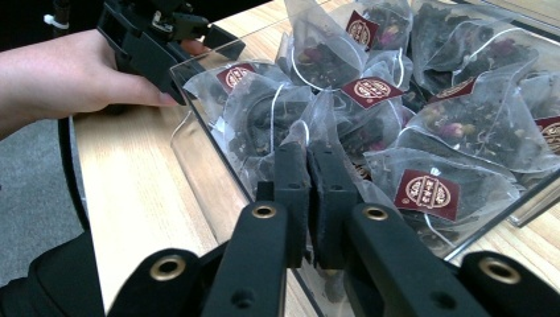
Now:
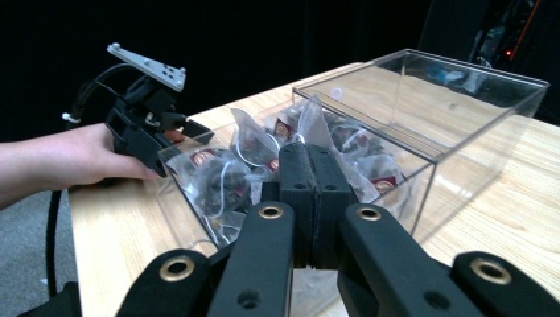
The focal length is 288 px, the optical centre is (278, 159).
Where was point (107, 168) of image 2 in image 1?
[109, 92]
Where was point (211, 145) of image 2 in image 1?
[247, 59]
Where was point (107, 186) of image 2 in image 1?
[118, 114]
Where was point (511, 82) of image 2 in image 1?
out of view
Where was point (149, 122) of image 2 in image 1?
[158, 25]
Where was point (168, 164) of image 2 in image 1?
[186, 87]
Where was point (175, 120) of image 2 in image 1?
[193, 25]
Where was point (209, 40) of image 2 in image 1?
out of view
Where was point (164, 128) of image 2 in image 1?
[180, 37]
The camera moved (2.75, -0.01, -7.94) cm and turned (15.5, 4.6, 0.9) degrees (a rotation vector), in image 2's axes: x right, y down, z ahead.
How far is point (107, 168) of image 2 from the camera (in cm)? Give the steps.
Same point in image 1: (109, 92)
Lens distortion: small
With the camera's turn undone = (109, 92) rotated by (-15.5, -4.6, -0.9) degrees = (81, 173)
Shift in x = 81 − 107 = -26 px
Pixels from centre = 81 − 278 = -197 px
Depth = (focal length × move right − pixels from centre × move ahead) / shift = (288 × 2.75 − (-197) × (-7.94)) / (-26) = (792 − 1564.18) / (-26) = -772.18 / (-26) = 29.7 cm
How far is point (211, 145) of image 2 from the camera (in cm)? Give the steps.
Same point in image 1: (247, 59)
Lens distortion: small
With the camera's turn undone = (247, 59) rotated by (-15.5, -4.6, -0.9) degrees = (225, 141)
Shift in x = 225 − 211 = 14 px
Pixels from centre = 225 − 278 = -53 px
Depth = (focal length × move right − pixels from centre × move ahead) / shift = (288 × 2.75 − (-53) × (-7.94)) / 14 = (792 − 420.82) / 14 = 371.18 / 14 = 26.5 cm
